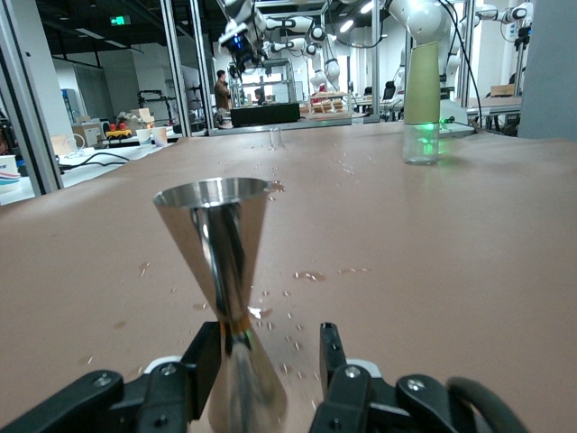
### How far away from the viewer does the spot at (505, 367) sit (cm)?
19.4

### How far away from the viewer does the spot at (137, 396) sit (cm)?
10.8

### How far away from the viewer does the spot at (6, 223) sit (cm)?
55.1

